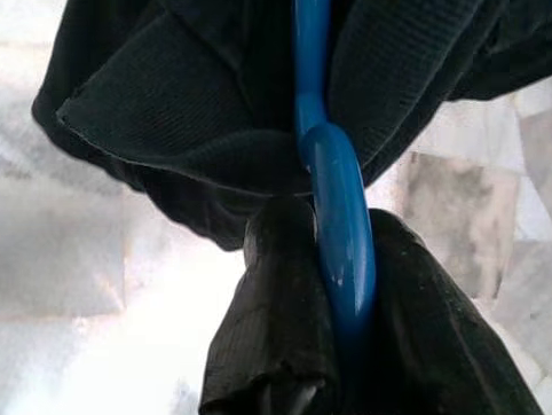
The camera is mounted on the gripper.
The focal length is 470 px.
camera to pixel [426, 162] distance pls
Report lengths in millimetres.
1010mm
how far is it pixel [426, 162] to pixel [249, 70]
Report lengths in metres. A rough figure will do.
0.96m
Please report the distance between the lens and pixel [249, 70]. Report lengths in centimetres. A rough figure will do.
11cm
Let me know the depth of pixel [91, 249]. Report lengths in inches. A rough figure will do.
26in
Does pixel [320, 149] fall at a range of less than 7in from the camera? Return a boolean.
True
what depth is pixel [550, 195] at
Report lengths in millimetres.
1169mm
